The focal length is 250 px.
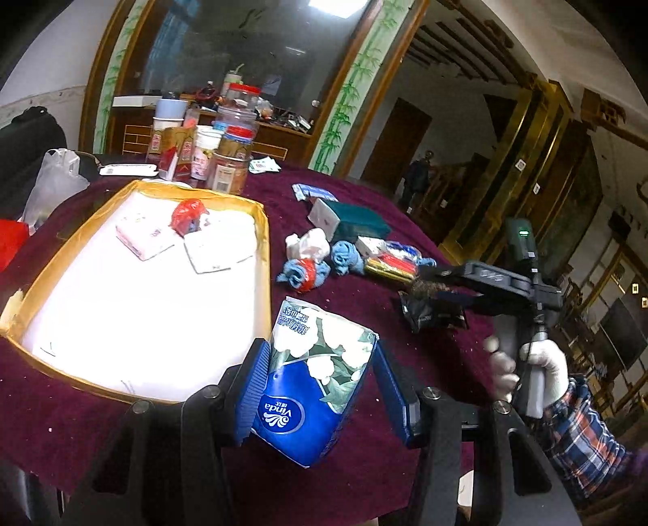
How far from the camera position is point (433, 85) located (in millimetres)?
3458

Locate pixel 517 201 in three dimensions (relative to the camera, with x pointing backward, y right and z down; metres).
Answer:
(-1.719, 1.867, -0.735)

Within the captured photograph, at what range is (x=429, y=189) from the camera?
3.160 metres

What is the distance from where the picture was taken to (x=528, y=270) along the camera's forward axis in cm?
19.1

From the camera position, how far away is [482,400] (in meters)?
0.262

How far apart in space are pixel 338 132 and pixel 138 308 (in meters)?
1.530

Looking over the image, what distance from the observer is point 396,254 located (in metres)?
0.422

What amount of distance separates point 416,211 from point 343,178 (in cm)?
228.7

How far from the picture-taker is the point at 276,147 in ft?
3.968

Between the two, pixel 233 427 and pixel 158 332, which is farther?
pixel 158 332

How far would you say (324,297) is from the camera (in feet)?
1.052

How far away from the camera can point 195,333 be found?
0.660ft

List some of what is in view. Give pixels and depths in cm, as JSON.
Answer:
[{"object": "colourful striped packet", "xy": [391, 260], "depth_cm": 39.0}, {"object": "blue Vinda tissue pack", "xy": [314, 380], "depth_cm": 10.8}, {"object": "red crumpled bag", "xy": [188, 214], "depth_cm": 29.1}, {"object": "maroon tablecloth", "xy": [405, 352], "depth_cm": 29.1}, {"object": "white crumpled wad", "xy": [308, 245], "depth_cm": 31.1}, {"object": "teal box", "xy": [358, 224], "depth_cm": 44.5}]

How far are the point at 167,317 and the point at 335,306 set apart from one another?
0.652ft

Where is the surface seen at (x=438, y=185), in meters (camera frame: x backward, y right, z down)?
(-3.129, 1.706, -1.363)

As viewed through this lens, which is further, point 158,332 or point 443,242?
point 443,242

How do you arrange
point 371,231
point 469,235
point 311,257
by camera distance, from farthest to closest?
1. point 469,235
2. point 371,231
3. point 311,257

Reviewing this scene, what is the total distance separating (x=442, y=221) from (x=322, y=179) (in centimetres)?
284.5
